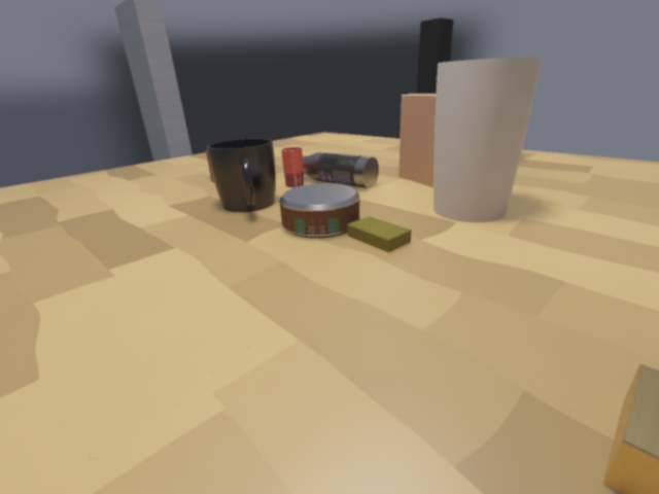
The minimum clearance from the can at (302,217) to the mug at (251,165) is 0.032 m.
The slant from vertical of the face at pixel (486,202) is 4 deg.
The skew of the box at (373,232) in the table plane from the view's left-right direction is 50 deg.
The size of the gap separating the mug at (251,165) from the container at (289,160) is 0.044 m.
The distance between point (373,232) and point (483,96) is 0.154 m.
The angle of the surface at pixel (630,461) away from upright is 0 deg.
